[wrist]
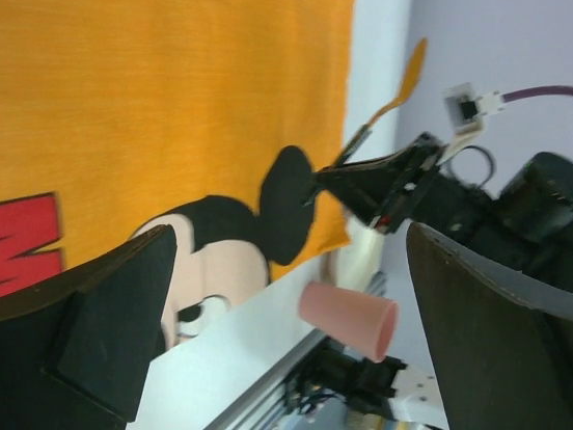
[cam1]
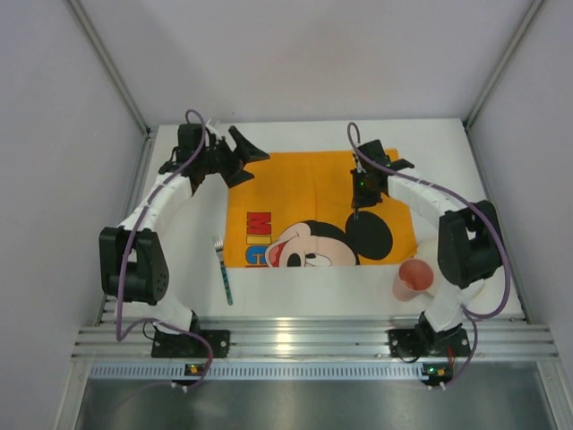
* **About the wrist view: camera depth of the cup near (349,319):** 562 millimeters.
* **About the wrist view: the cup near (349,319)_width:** 75 millimeters.
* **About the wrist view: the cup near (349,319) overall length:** 143 millimeters.
